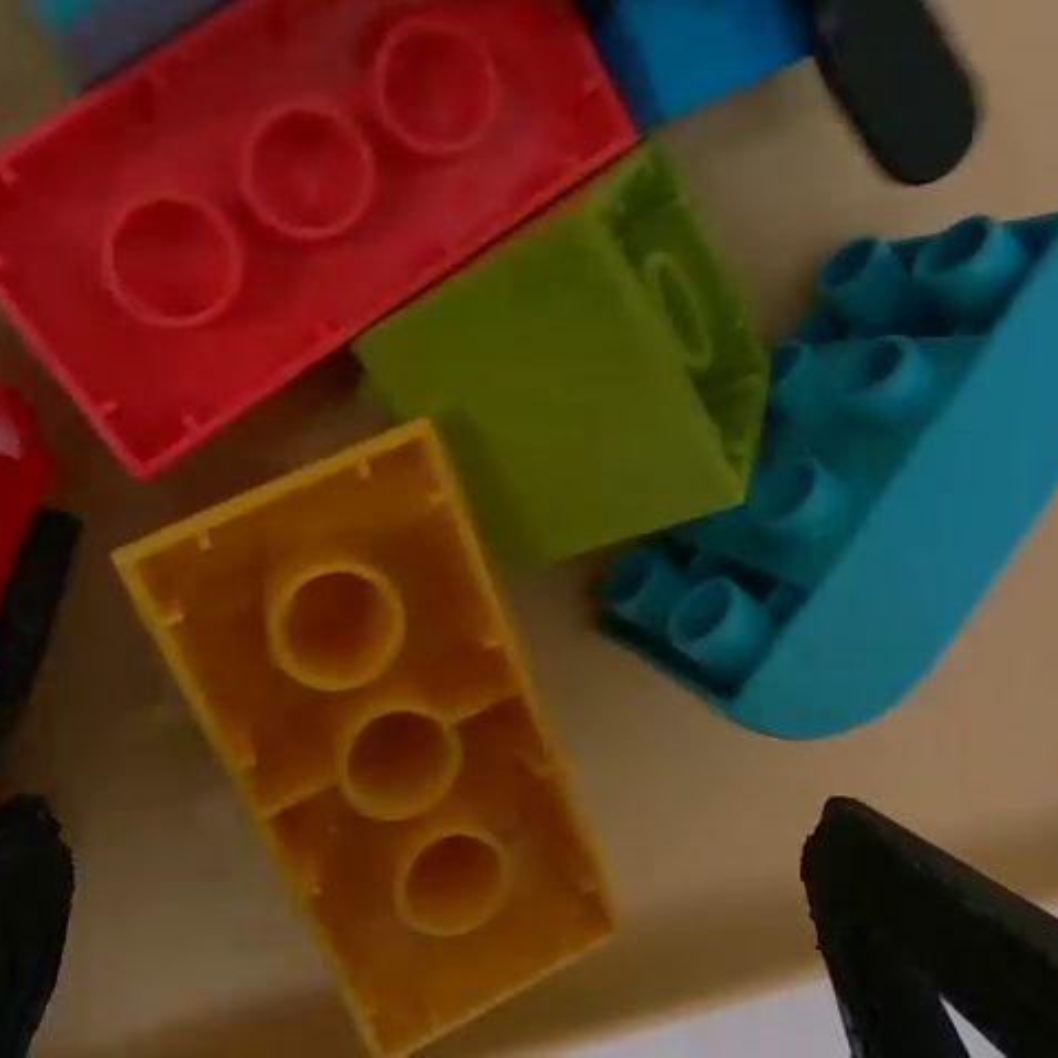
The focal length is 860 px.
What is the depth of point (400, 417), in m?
0.09
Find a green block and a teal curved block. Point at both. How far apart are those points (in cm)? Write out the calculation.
Green block: pixel (574, 375), depth ≈ 8.2 cm
Teal curved block: pixel (871, 463), depth ≈ 9.0 cm
Gap in the image plane ≈ 3.3 cm
Depth gap = 9.0 − 8.2 = 0.8 cm
Distance = √(gap in the image plane² + depth gap²) = √(3.3² + 0.8²) = 3.4 cm
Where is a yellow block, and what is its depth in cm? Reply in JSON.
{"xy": [397, 761], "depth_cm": 9.2}
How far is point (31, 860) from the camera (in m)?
0.09
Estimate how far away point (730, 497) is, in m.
0.08
